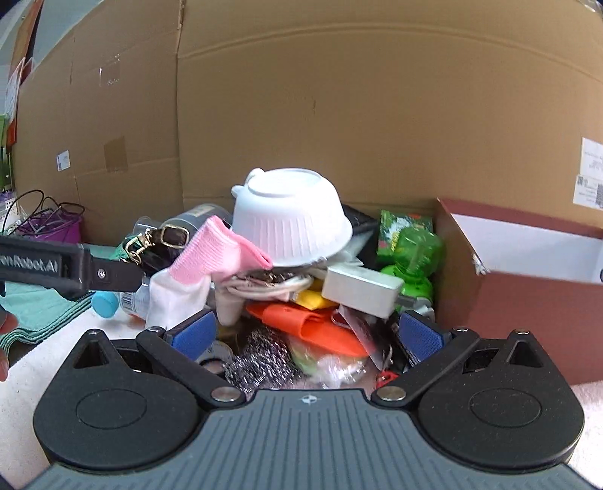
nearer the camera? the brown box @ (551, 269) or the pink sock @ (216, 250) The pink sock is closer.
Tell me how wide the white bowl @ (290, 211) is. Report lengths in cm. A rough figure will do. Something like 10 centimeters.
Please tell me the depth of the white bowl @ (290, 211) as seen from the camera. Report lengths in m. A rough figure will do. Close to 0.22 meters.
